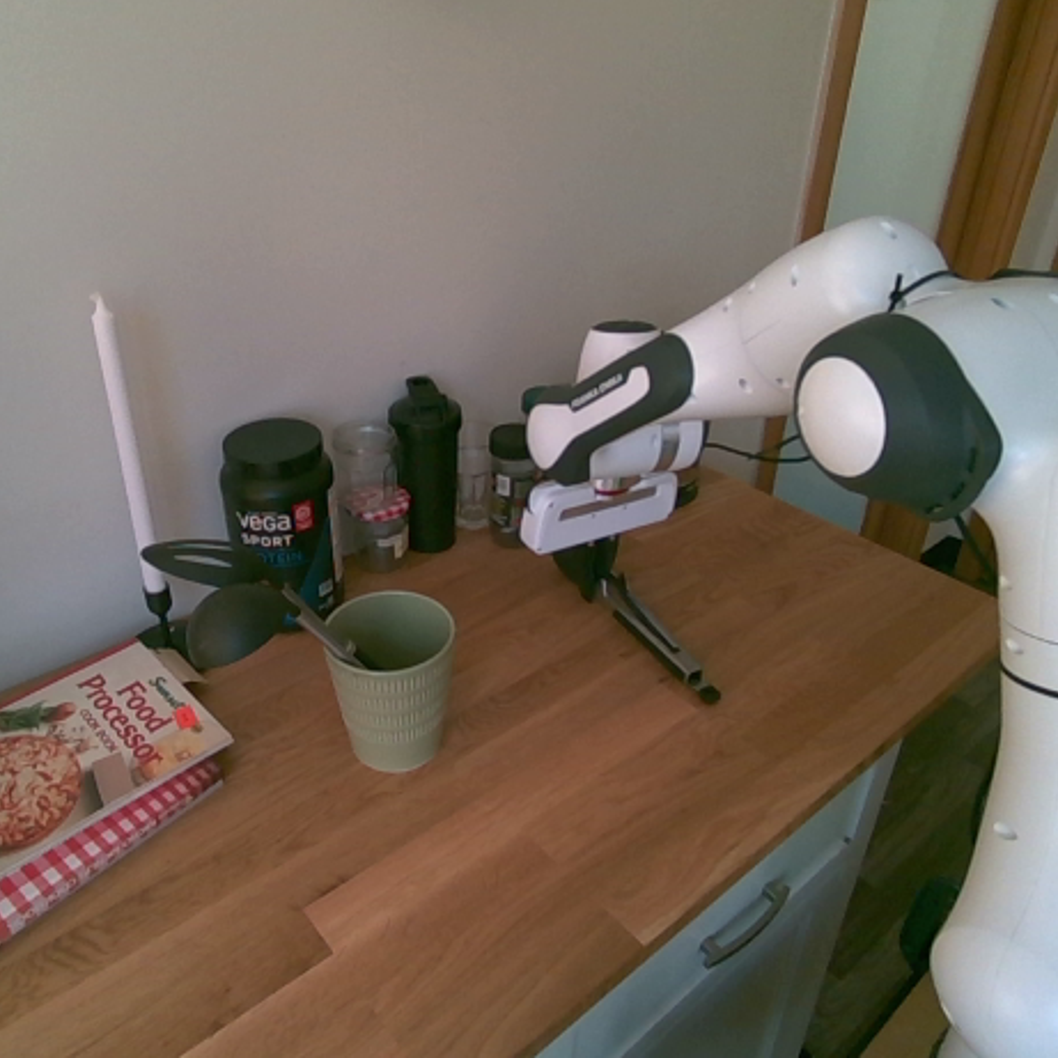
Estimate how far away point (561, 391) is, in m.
0.855
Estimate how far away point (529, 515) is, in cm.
101.6
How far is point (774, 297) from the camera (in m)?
0.618
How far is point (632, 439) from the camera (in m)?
0.857
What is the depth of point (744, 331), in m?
0.655
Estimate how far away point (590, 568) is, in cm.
108.1
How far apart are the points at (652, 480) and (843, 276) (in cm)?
48.3
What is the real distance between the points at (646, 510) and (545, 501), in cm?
14.9
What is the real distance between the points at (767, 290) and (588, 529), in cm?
45.0
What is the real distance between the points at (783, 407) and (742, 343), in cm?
6.2
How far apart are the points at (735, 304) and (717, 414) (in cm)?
8.8
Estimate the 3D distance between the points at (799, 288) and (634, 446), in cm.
28.4
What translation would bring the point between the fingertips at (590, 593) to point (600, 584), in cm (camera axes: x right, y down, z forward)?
1.0, -1.2, -1.0
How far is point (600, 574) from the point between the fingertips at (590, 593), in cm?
2.9
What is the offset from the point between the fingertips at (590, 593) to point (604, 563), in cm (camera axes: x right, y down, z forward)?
1.2, -3.9, -2.9
